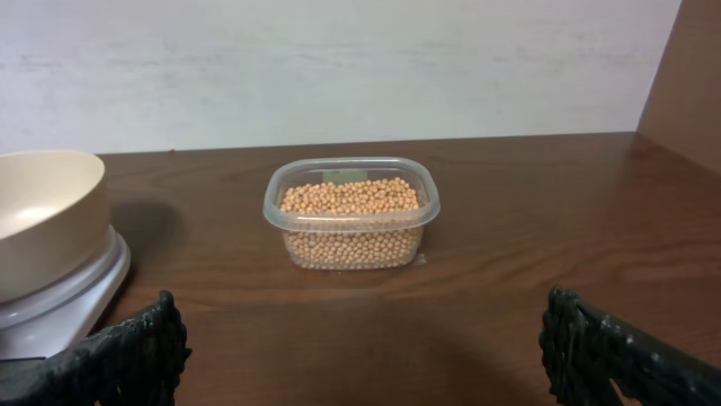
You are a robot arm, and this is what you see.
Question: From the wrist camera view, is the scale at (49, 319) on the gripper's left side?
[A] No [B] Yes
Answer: [B]

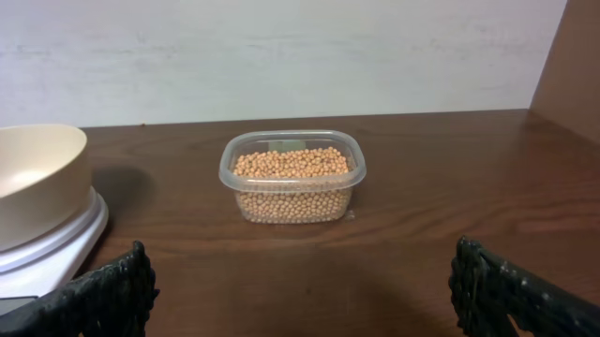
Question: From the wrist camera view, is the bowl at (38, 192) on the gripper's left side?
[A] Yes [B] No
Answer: [A]

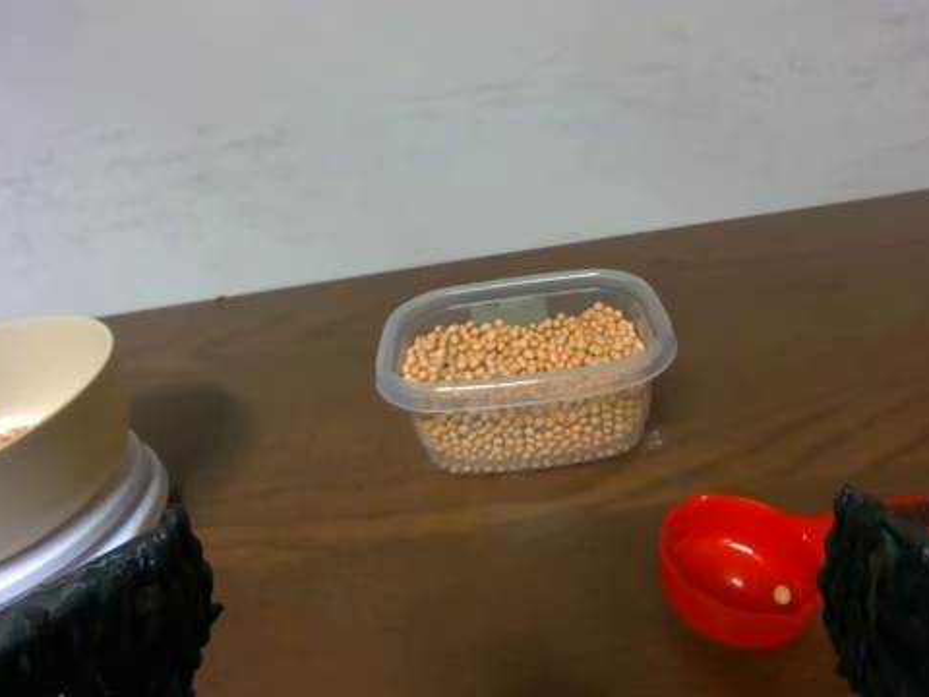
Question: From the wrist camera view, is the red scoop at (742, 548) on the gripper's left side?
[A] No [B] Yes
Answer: [A]

